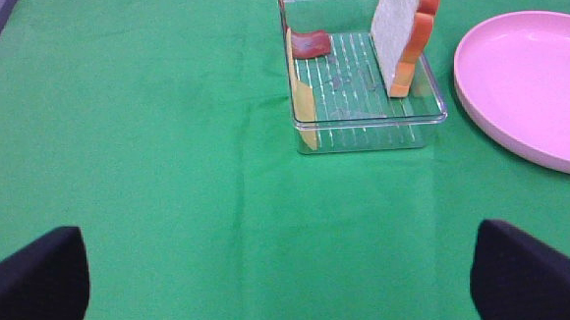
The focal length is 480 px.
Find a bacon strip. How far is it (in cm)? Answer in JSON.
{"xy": [312, 43], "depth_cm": 52.8}
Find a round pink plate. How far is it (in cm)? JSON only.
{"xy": [533, 92], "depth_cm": 48.5}
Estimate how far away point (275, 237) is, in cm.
39.2
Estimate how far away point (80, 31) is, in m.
0.557
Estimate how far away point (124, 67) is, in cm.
52.0
